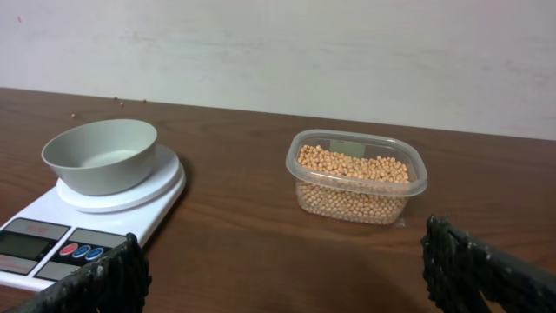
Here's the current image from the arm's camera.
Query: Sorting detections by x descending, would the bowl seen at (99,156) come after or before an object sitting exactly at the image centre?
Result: after
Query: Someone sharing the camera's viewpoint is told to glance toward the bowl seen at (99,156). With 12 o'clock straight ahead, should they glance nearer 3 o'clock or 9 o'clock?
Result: 9 o'clock
